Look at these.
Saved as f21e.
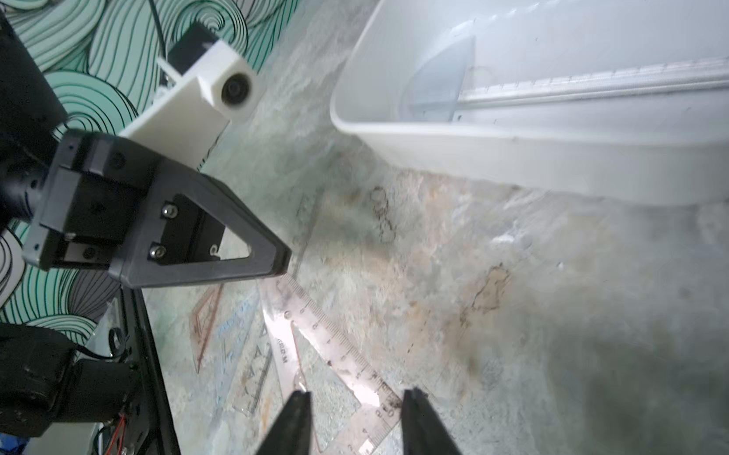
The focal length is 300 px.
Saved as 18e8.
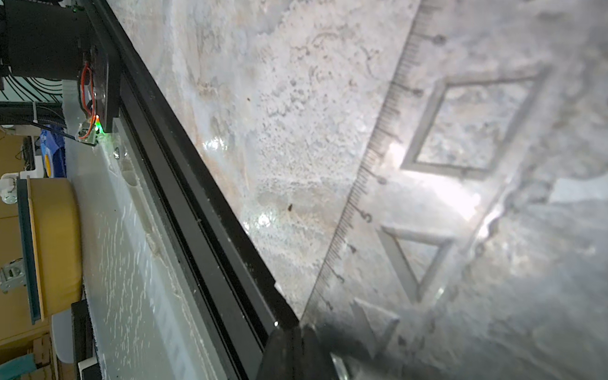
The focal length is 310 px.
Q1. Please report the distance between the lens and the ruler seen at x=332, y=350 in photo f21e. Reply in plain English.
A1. The ruler seen at x=332, y=350 in photo f21e appears at a camera distance of 8.2 inches.

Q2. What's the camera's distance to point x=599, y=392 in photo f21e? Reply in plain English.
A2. The camera is separated from point x=599, y=392 in photo f21e by 5.0 inches.

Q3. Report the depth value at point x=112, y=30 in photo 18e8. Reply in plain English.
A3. Point x=112, y=30 in photo 18e8 appears at a camera distance of 8.9 inches.

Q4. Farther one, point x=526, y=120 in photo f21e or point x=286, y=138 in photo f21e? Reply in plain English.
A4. Between point x=526, y=120 in photo f21e and point x=286, y=138 in photo f21e, the greater distance from the camera belongs to point x=286, y=138 in photo f21e.

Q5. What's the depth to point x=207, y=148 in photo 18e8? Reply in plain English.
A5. Point x=207, y=148 in photo 18e8 is at a depth of 5.2 inches.

